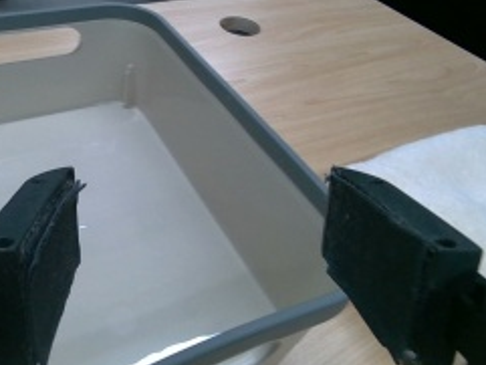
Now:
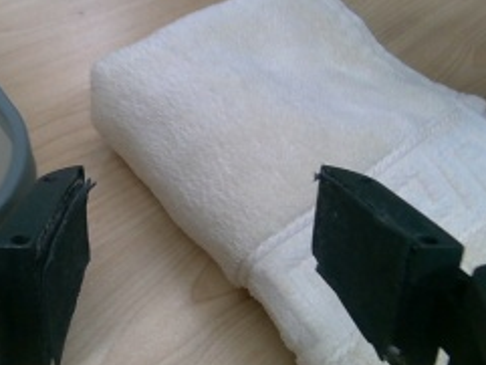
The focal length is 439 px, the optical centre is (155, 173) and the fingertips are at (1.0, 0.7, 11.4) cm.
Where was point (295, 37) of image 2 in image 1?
out of view
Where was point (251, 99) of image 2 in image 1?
[477, 226]
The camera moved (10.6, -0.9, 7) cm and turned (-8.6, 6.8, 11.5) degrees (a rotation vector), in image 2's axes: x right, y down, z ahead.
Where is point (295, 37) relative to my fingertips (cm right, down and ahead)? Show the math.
Match in image 1: out of view, so can't triangulate
Depth ≈ 24.1 cm
Right of the camera = (x − centre x) × depth / focal length = (295 − 155) × 24.1 / 439 = 7.7 cm
Down from the camera = (y − centre y) × depth / focal length = (37 − 173) × 24.1 / 439 = -7.5 cm
Offset = (right, down, depth) − fingertips = (7.7, -7.5, 24.1) − (1.0, 0.7, 11.4) = (6.7, -8.2, 12.7) cm
Would closing now pinch that exact spot? no
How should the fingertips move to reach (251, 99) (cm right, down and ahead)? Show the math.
Match in image 1: (477, 226)
Lens distortion: small
With the camera's turn undone = (477, 226) rotated by (8.6, -6.8, -11.5) degrees = (402, 103)
Parallax in x = 402 − 251 = 151 px
Pixels from centre = 402 − 155 = 247 px
Depth = (focal length × move right − pixels from centre × move ahead) / parallax = (439 × 10.6 − 247 × 7) / 151 = (4653.4 − 1729) / 151 = 2924.4 / 151 = 19.4 cm
Right of the camera = (x − centre x) × depth / focal length = (251 − 155) × 19.4 / 439 = 4.2 cm
Down from the camera = (y − centre y) × depth / focal length = (99 − 173) × 19.4 / 439 = -3.3 cm
Offset = (right, down, depth) − fingertips = (4.2, -3.3, 19.4) − (1.0, 0.7, 11.4) = (3.2, -4.0, 8.0) cm
Would closing now pinch that exact spot? no
